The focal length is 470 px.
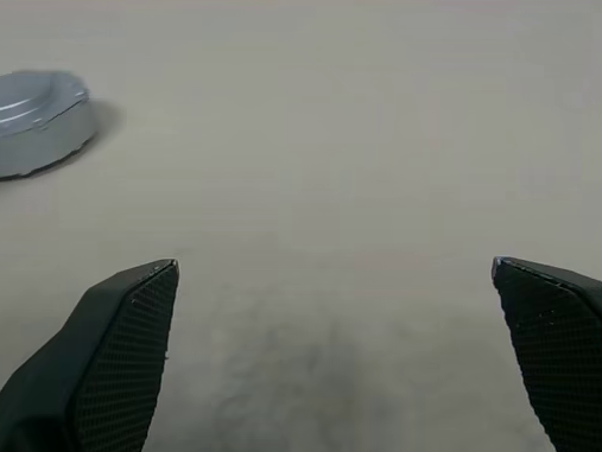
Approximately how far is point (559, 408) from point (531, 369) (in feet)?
0.03

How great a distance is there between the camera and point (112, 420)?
66 millimetres

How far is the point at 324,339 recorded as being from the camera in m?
0.16

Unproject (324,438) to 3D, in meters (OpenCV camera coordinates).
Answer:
(0.007, 0.061, 0.135)

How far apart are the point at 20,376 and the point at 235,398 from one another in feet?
0.30

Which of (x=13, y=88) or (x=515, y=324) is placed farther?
(x=13, y=88)

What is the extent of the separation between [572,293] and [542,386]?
0.78 inches

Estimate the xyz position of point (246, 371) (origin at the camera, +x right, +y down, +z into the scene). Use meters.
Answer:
(-0.018, 0.047, 0.152)

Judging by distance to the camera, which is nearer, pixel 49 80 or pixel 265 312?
pixel 265 312

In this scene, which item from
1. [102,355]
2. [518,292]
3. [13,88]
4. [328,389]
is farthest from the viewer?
[13,88]

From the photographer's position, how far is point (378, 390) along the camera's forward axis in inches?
5.64

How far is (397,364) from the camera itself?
0.15m

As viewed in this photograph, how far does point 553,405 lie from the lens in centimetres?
8.2

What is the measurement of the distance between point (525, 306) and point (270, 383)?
85 mm

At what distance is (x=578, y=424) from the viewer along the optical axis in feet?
0.25

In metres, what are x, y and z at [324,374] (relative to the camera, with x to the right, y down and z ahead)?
(0.008, 0.047, 0.149)

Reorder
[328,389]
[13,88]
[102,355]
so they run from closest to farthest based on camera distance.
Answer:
[102,355], [328,389], [13,88]

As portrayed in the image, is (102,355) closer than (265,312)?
Yes

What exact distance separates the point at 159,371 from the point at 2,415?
0.04 metres

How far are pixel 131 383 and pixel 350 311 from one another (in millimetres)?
102

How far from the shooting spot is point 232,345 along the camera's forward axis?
0.522 feet

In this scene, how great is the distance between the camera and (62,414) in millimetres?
55

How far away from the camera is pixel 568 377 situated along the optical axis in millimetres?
78
